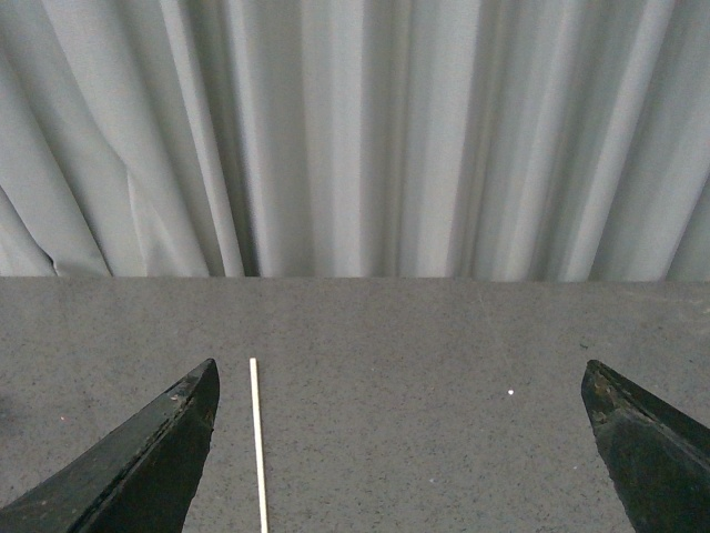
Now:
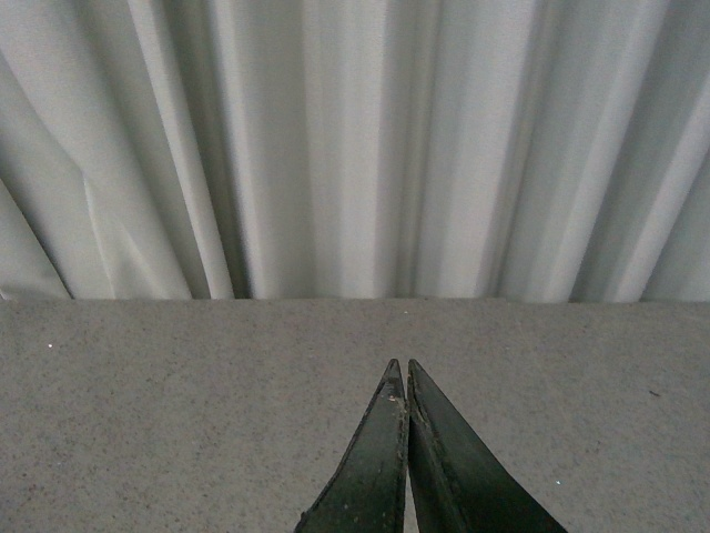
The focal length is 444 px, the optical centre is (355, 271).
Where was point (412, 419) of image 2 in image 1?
on the gripper
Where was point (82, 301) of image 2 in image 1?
[121, 278]
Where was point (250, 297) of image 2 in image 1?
[258, 275]
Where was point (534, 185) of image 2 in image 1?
[493, 182]
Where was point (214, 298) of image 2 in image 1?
[228, 275]
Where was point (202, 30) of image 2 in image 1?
[223, 59]
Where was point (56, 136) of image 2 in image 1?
[110, 139]
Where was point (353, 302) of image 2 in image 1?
[343, 279]
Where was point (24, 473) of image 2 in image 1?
[84, 391]
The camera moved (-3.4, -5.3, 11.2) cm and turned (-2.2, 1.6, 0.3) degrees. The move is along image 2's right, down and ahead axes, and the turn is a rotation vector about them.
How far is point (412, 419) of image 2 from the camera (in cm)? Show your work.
Same point in image 1: it moves with the camera, so can't triangulate
Depth ~ 8.1 cm
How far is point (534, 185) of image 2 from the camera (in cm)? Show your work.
Same point in image 1: (493, 182)
Lens distortion: small
Without the rotation = (493, 182) rotated by (2.2, -1.6, -0.3) degrees = (480, 164)
Shift in x = 480 - 534 = -54 px
Pixels from centre = 480 - 355 = 125 px
Depth = (focal length * move right - pixels from centre * move ahead) / shift = (444 * (-3.4) - 125 * 11.2) / (-54) = (-1509.6 - 1400) / (-54) = -2909.6 / (-54) = 53.9 cm
